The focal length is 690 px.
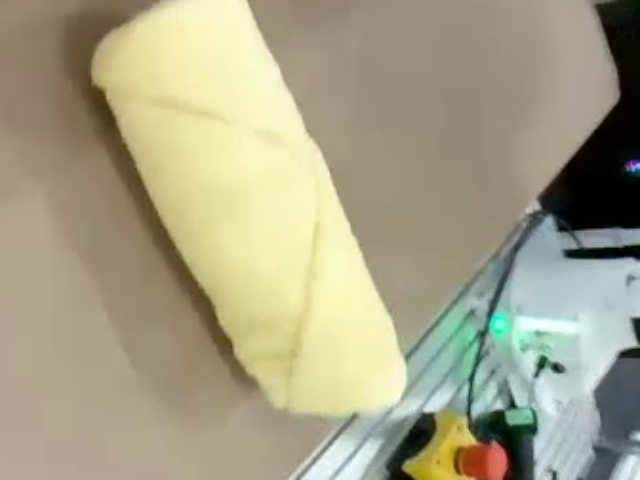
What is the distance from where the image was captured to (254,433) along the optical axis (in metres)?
0.374

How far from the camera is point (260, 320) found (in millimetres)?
330

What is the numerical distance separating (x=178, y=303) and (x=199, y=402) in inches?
2.10

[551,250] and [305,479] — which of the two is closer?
[305,479]

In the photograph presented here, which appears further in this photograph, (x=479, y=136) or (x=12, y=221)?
(x=479, y=136)

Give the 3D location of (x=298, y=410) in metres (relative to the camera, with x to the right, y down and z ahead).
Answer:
(-0.011, 0.088, 0.348)

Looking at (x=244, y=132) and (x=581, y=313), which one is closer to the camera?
(x=244, y=132)

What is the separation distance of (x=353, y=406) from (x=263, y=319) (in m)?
0.065

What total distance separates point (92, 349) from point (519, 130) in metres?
0.455

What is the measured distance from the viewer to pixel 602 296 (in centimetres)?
77.7

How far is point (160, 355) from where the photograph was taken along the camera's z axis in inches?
13.32

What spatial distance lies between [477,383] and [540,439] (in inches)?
7.24

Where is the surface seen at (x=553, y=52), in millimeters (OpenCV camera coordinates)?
(249, -207, 702)

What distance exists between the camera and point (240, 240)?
315 millimetres

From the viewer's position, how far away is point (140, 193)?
340mm

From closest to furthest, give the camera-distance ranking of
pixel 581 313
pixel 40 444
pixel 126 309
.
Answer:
pixel 40 444 < pixel 126 309 < pixel 581 313

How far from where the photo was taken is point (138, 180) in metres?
0.340

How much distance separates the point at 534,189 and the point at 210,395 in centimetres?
40.0

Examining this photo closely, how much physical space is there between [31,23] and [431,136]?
310 millimetres

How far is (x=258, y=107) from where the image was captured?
1.014 feet

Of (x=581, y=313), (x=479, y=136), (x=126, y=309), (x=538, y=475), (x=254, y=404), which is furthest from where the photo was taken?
(x=538, y=475)

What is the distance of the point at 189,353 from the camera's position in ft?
1.149

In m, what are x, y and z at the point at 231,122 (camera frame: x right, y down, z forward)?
(-0.039, -0.052, 0.302)
